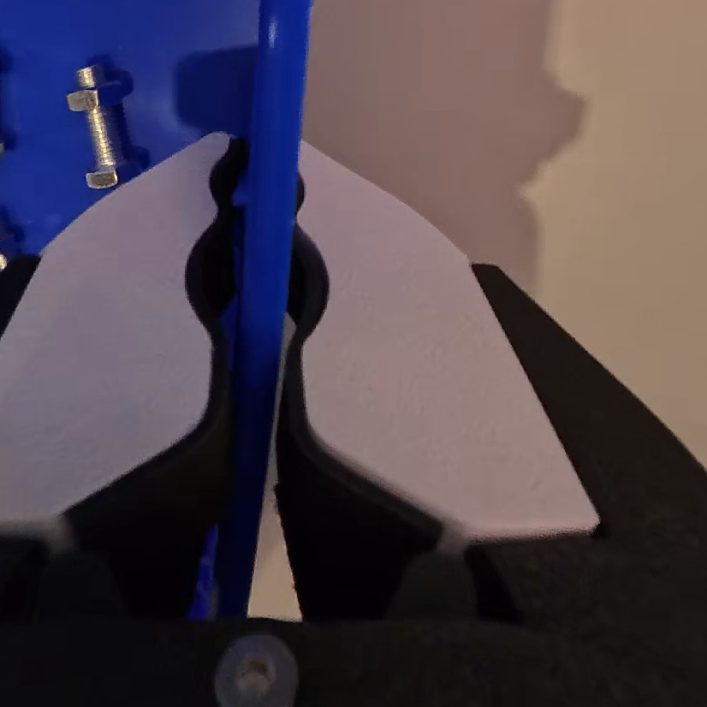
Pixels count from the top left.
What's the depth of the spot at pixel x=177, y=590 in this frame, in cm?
Its depth is about 12.4 cm.
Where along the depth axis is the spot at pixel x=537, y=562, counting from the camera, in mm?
It's about 69 mm away.
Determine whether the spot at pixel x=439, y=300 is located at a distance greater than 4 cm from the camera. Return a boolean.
True
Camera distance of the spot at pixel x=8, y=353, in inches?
3.0 in from the camera.
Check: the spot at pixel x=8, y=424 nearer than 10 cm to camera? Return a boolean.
True
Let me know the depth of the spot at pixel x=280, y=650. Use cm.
The spot at pixel x=280, y=650 sits about 5.6 cm away.
